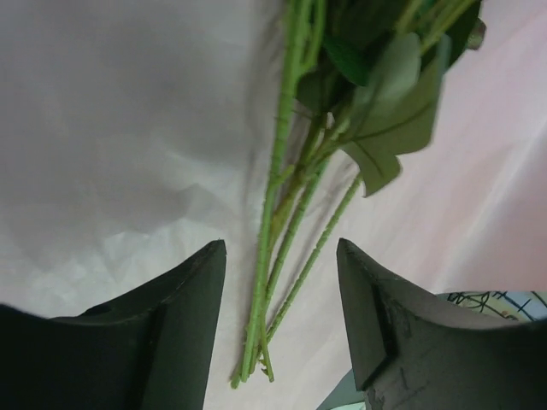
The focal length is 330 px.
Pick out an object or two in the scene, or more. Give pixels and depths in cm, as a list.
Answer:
- stems [273, 230]: 19.6 cm

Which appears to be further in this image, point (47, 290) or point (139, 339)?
point (47, 290)

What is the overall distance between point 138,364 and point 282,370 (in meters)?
0.275

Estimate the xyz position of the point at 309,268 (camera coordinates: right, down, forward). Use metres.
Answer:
(0.022, 0.044, 0.235)

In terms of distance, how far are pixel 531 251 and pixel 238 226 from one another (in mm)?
317

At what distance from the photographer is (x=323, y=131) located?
0.547ft

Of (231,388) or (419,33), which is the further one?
(231,388)

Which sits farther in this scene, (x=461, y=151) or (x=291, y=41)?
(x=461, y=151)

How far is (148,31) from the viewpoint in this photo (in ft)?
0.382

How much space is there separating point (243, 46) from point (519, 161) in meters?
0.368

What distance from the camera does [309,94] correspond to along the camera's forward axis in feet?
0.486

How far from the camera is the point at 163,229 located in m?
0.159

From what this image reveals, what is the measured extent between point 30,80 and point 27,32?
1.4 cm

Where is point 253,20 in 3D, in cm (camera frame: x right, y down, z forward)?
(-1.0, -7.6, 13.6)

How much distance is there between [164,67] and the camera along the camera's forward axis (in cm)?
12.5

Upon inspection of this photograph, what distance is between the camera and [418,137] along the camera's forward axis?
4.87 inches

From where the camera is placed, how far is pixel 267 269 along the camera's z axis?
0.214 meters

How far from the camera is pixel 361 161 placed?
6.01 inches
